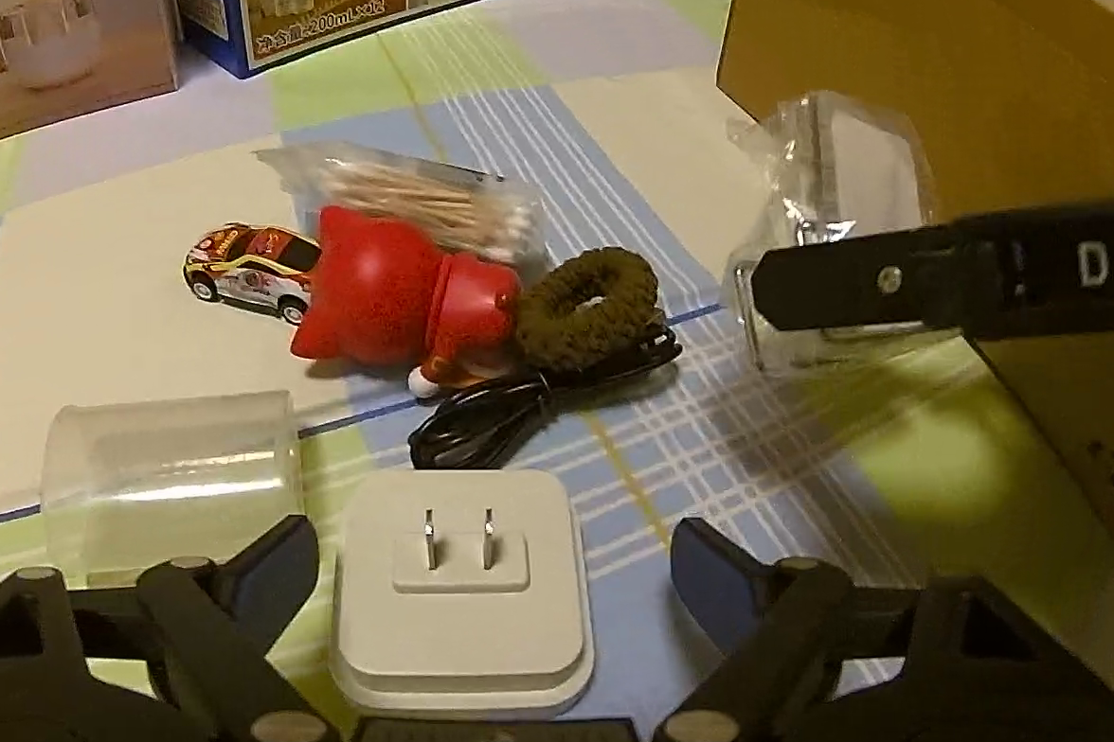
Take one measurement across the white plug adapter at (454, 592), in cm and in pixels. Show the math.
Real size ≈ 5.9 cm
Endpoints: (334, 592), (588, 594)
Size in pixels = √((588 - 334)² + (594 - 592)²) = 254 px
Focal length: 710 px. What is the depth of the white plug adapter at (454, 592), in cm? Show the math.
Depth = focal length × real size / size in pixels = 710 × 5.9 / 254 = 16.5 cm
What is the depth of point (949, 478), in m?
0.212
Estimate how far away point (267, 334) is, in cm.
24.0
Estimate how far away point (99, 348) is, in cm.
23.2
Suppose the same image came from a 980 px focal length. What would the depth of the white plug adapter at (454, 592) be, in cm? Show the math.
Depth = focal length × real size / size in pixels = 980 × 5.9 / 254 = 22.8 cm
